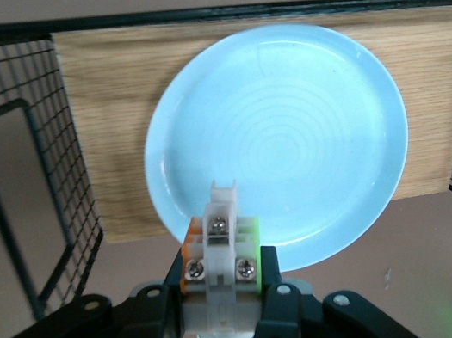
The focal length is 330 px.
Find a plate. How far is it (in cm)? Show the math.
Position in the image: (287, 110)
Edge pixels: (157, 107), (399, 176)
Apparent size = √((399 - 157)² + (176 - 107)²) = 252 px
Real size ≈ 18.7 cm
Depth = focal length · real size / apparent size = 330 · 18.7 / 252 = 24.5 cm
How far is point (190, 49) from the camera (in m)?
0.22
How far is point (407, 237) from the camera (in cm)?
51.6
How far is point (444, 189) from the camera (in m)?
0.30
